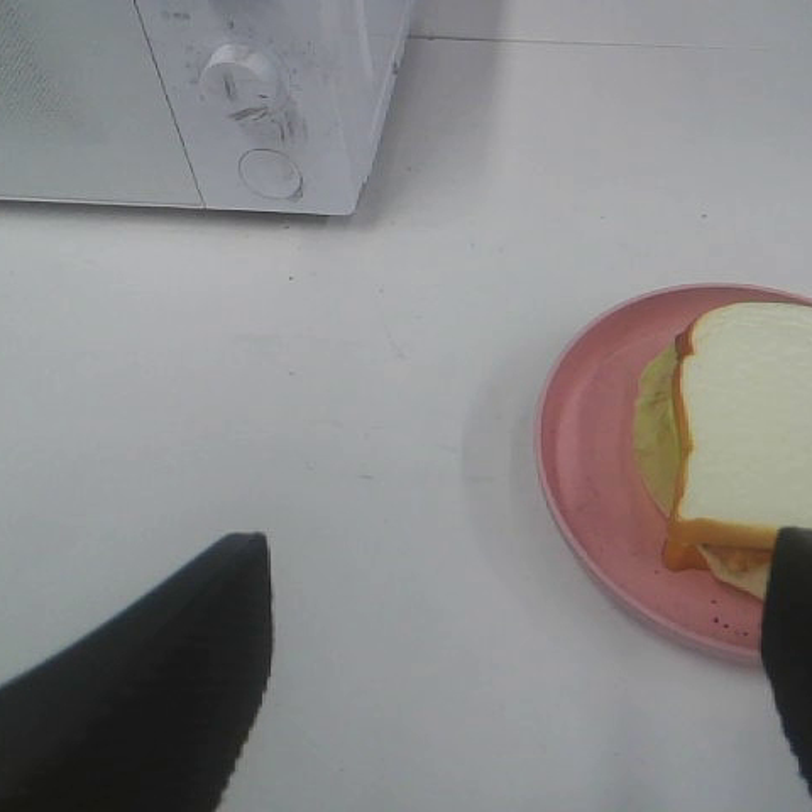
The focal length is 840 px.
Operator: distance left right from fingers to the pink plate at <586, 457>?
[1] 0.040 m to the right [2] 0.040 m to the left
Robot: 1
Operator: Robot self-check: advance 0.5 m in gripper direction; still short of the pink plate at <586, 457>?
[1] No [2] Yes
Robot: 1
